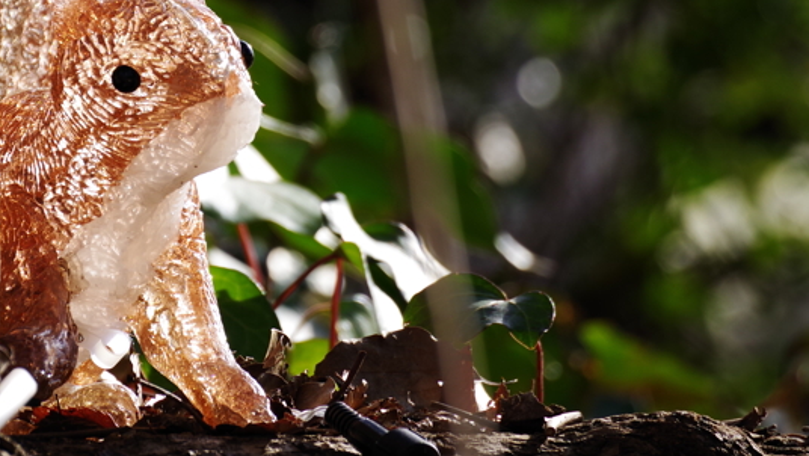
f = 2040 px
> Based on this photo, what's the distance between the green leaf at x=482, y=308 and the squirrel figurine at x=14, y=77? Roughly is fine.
0.21 m
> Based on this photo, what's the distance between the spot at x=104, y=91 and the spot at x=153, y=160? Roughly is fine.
0.03 m
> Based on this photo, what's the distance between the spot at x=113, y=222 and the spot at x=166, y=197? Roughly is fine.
0.02 m
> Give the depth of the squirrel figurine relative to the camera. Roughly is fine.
0.70 m
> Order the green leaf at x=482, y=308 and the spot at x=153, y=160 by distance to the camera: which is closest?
the spot at x=153, y=160
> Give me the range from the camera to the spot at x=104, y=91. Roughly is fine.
0.65 m
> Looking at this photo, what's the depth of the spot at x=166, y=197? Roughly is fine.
0.66 m
